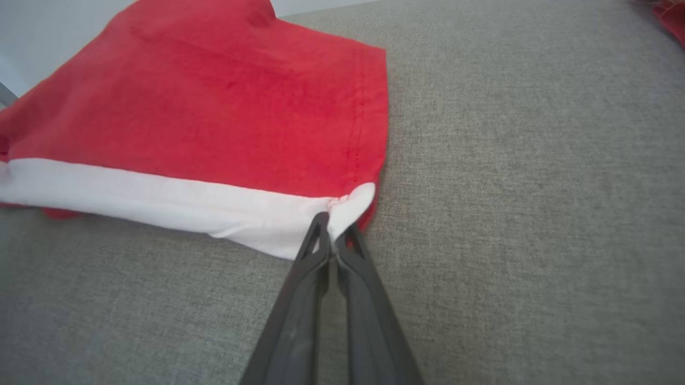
the red garment located at (214, 107) distance from viewpoint (centimeters)	13.1
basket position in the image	Can't see any basket.
point (524, 94) camera range (centimeters)	12.8
